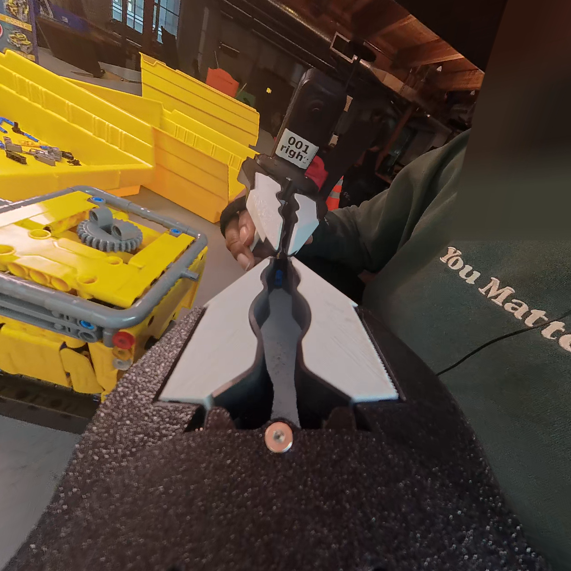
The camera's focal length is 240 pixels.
1. Is the spot at (x=377, y=152) out past 90 inches from the camera? (yes/no)
Yes.
2. Can you tell me whether the spot at (x=131, y=313) or the spot at (x=217, y=93) is closer to the camera?
The spot at (x=131, y=313).
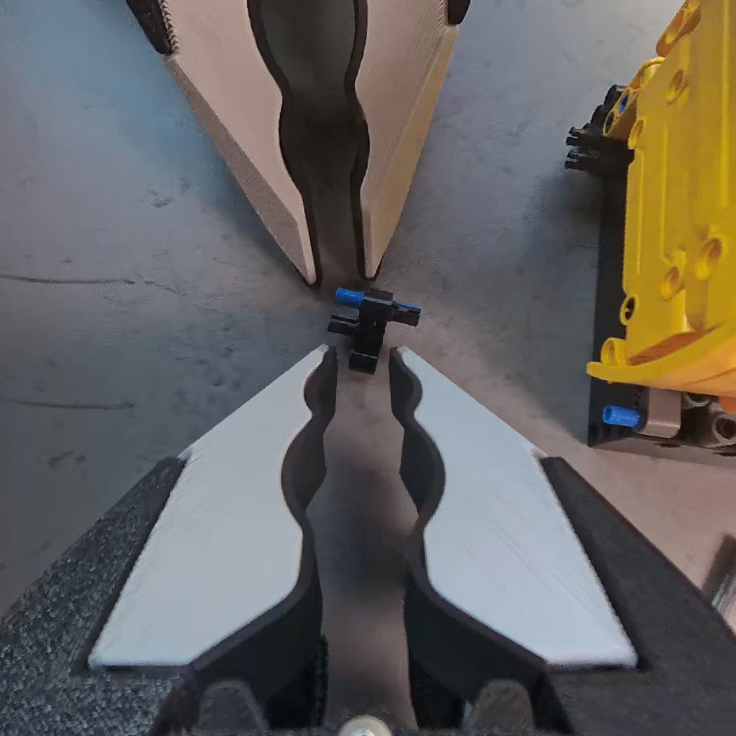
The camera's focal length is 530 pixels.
3. Is the grey table seen at (x=93, y=319) out past 8 inches from the camera? (yes/no)
No.
4. Can you tell me whether the spot at (x=735, y=453) or the spot at (x=152, y=638) is closer to the camera?
The spot at (x=152, y=638).
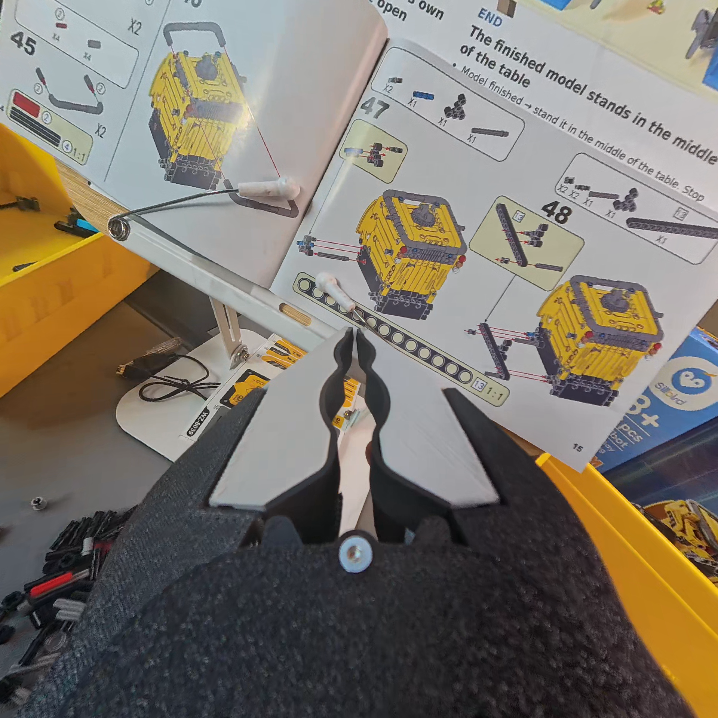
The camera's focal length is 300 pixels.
5. Is the open instruction booklet seen at (x=505, y=186) out past 10 inches from the camera? (yes/no)
No.
6. Can you tell me whether the spot at (x=64, y=238) or the spot at (x=236, y=500) is closer to the camera?
The spot at (x=236, y=500).
